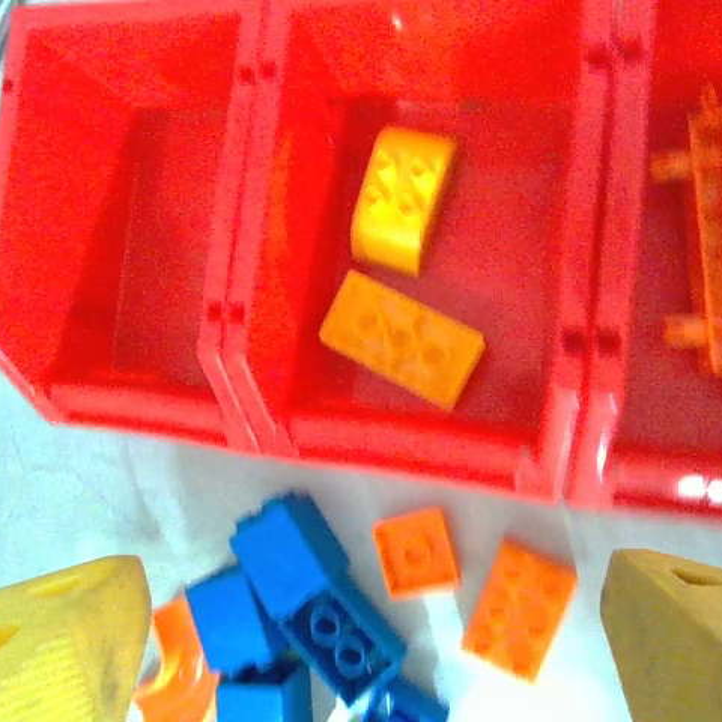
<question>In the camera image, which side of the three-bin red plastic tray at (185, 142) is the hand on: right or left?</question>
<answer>Right.</answer>
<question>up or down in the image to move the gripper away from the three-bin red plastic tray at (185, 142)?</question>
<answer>Down.</answer>
